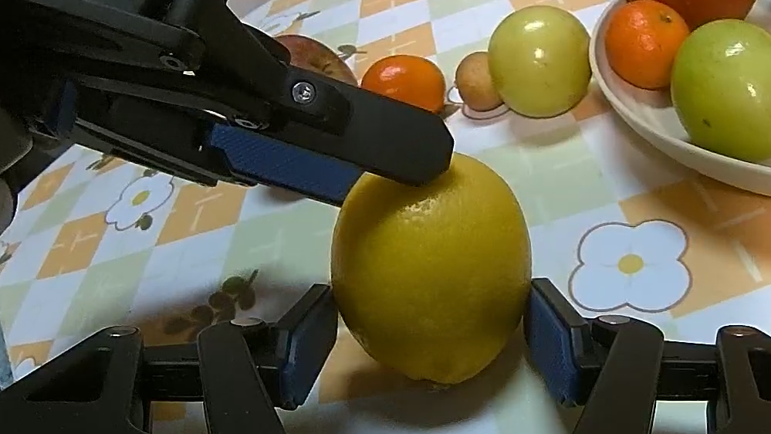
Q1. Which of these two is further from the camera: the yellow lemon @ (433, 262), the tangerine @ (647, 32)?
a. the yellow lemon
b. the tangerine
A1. b.

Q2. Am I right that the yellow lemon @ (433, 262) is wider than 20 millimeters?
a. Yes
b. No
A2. a.

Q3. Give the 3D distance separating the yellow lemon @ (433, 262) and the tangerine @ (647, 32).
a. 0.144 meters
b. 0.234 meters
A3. a.

